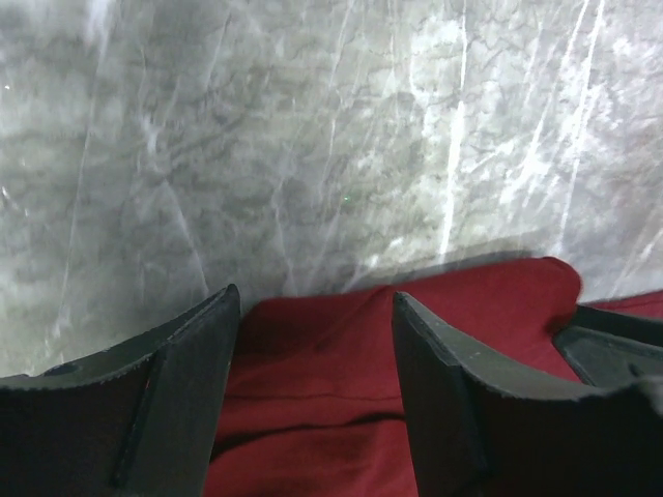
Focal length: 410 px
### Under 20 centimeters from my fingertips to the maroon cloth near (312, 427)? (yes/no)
Yes.

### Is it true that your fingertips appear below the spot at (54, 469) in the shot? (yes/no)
No.

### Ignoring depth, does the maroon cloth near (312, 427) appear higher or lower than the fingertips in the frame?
Lower.

